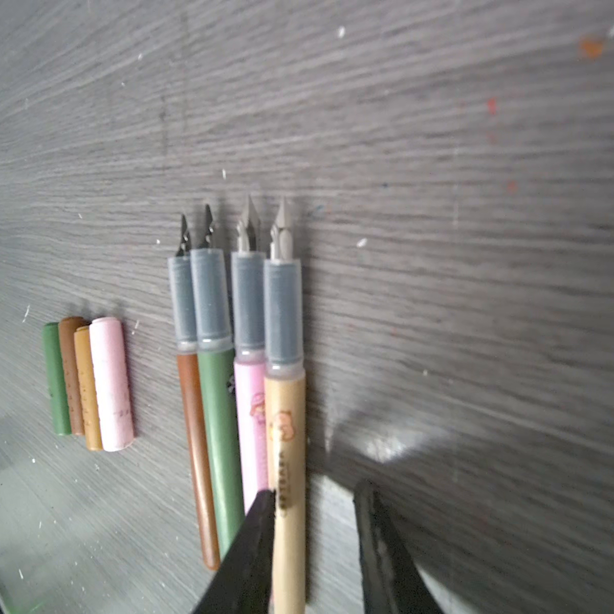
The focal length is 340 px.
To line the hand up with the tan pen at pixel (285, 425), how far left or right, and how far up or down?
left: 0.9 centimeters and up: 1.8 centimeters
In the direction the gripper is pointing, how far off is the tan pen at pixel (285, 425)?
1.0 centimeters
